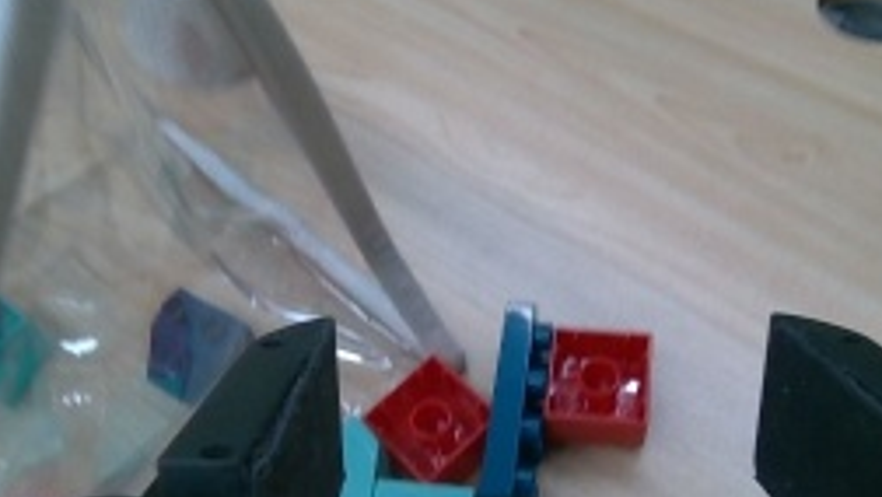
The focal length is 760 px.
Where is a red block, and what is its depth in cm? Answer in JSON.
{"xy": [428, 421], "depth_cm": 24.0}
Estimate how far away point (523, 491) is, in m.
0.217
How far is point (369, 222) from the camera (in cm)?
21.8
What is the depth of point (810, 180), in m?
0.290
